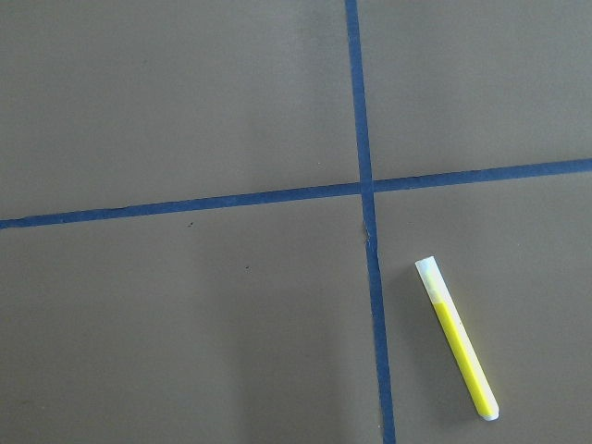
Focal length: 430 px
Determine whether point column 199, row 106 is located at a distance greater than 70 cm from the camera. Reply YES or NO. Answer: NO
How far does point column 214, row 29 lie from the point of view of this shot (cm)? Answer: 39.2
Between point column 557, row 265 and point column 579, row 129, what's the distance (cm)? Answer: 11.1
